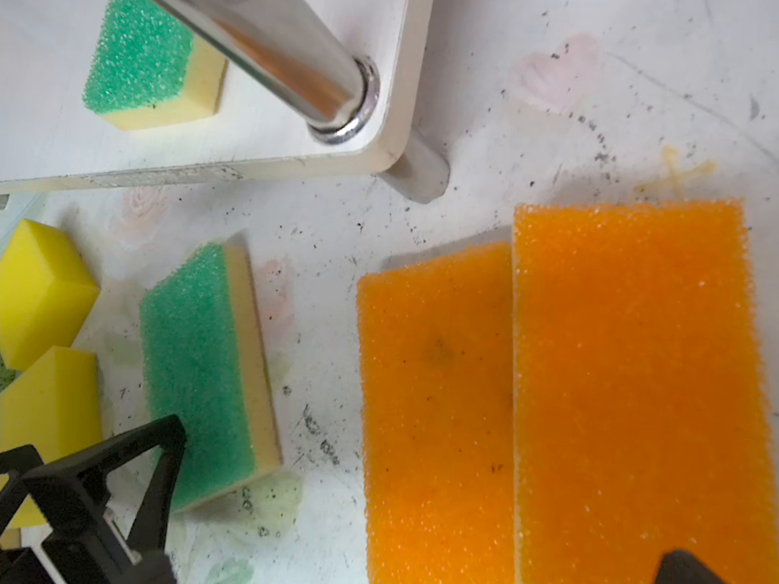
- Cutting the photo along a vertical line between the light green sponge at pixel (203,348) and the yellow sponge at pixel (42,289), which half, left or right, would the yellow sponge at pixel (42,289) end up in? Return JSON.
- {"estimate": "left"}
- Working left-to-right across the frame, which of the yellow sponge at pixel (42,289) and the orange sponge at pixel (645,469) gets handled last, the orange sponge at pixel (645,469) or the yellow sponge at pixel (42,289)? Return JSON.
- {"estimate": "the orange sponge"}
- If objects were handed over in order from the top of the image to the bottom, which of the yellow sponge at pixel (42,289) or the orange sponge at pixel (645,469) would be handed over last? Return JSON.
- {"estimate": "the orange sponge"}
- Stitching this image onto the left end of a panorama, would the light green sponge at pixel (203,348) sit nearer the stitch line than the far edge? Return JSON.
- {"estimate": "no"}
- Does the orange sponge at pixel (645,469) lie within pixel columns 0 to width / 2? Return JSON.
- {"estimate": "no"}
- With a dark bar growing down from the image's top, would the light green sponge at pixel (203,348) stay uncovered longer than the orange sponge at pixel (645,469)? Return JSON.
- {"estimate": "no"}
